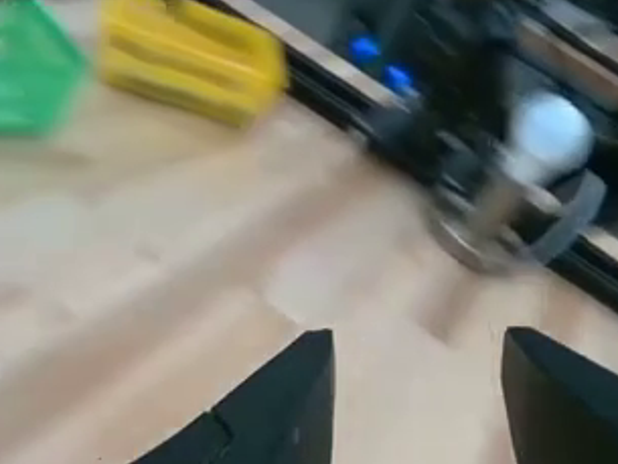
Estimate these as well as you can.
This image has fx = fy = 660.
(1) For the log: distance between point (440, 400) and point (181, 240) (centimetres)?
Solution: About 19.8 centimetres, straight-line.
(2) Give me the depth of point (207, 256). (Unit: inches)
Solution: Point (207, 256) sits about 17.1 inches away.
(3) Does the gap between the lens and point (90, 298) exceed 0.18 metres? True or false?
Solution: True
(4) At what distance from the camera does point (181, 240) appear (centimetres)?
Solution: 43.8 centimetres or so.
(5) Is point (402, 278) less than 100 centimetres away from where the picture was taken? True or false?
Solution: True
